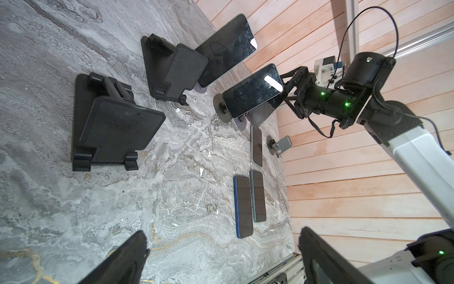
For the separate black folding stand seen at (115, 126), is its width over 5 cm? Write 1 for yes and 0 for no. 1
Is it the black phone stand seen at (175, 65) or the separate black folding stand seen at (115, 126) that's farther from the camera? That would be the black phone stand.
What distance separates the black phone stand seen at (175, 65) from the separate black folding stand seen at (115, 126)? Estimated: 14.4 cm.
